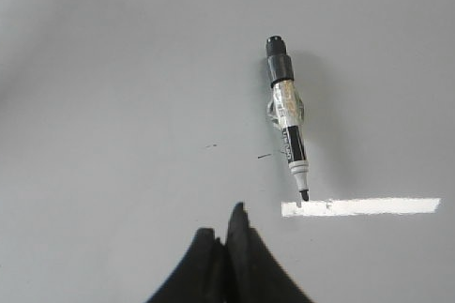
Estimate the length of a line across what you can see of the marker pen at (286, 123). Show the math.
Real span ≈ 11.3 cm
Edges: (279, 36), (290, 172)
Span in the image = √((290 - 279)² + (172 - 36)²) = 136 px
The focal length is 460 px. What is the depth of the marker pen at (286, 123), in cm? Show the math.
Depth = focal length × real span / span in the image = 460 × 11.3 / 136 = 38.2 cm
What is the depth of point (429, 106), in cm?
38.0
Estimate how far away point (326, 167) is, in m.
0.38
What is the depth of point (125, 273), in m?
0.36
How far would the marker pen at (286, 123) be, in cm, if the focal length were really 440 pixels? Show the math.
Depth = focal length × real span / span in the image = 440 × 11.3 / 136 = 36.6 cm
